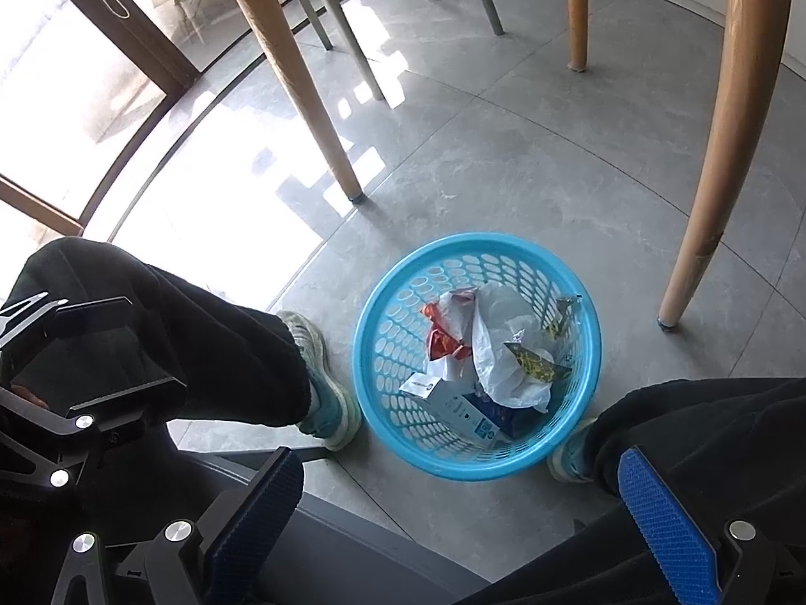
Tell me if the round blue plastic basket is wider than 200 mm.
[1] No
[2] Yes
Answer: [2] Yes
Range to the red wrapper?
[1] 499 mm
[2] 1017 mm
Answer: [1] 499 mm
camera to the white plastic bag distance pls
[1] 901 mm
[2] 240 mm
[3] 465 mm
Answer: [3] 465 mm
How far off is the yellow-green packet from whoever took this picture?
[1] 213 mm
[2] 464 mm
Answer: [2] 464 mm
